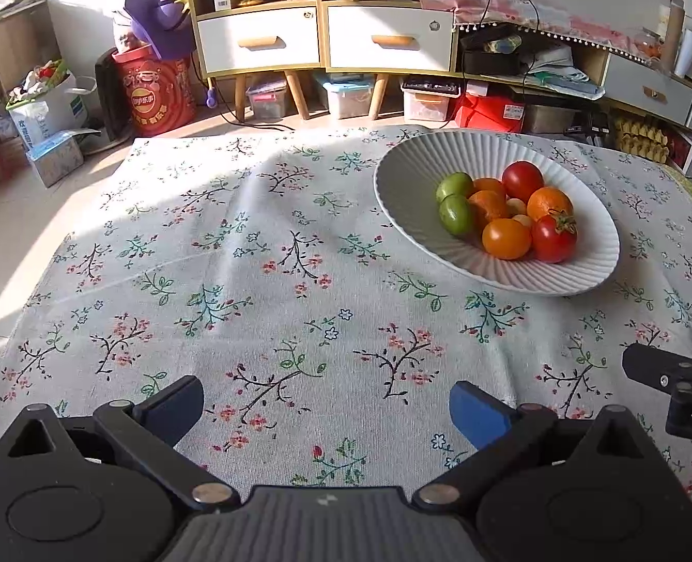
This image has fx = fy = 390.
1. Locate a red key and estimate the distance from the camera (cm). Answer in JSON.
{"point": null, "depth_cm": null}
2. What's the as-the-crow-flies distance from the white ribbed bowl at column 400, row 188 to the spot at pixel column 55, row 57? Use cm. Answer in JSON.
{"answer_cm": 176.2}
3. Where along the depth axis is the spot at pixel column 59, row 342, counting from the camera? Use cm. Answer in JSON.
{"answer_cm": 23.6}
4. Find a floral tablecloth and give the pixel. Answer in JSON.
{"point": [261, 276]}
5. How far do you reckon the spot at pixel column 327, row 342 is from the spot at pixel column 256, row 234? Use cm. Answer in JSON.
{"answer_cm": 11.4}
